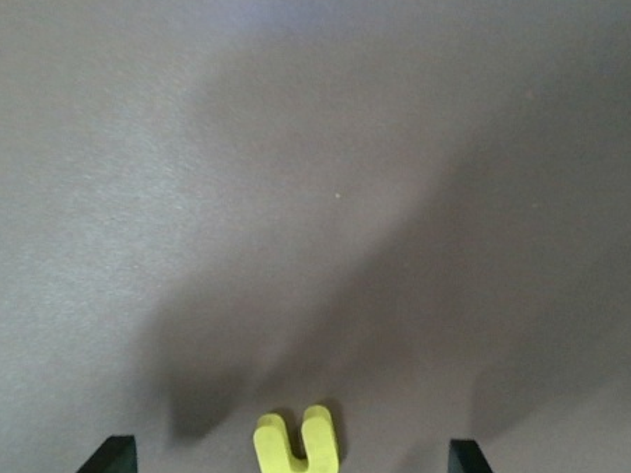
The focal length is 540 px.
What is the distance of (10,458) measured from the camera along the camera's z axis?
172 mm

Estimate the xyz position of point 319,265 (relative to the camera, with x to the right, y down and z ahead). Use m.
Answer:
(0.001, 0.008, 0.157)

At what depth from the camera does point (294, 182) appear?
153 mm

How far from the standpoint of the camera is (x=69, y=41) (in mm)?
149

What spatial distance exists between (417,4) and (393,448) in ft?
0.426

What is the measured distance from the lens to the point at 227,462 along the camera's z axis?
0.557ft

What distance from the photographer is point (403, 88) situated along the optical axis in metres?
0.147

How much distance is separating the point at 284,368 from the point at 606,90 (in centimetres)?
12.1

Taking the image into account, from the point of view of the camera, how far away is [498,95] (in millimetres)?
147

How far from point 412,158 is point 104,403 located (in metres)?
0.119

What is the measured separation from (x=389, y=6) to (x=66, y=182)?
10.2 centimetres

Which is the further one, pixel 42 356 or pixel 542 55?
pixel 42 356

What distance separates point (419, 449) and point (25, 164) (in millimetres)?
144

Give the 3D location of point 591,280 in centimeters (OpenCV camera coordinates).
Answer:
(8.1, 1.3, 15.5)

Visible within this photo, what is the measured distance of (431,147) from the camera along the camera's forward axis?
150mm

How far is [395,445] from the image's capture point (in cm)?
16.7

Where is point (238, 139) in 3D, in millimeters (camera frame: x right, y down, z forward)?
(-21, -27, 152)

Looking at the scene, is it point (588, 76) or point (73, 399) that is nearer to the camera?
point (588, 76)

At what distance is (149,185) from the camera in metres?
0.155
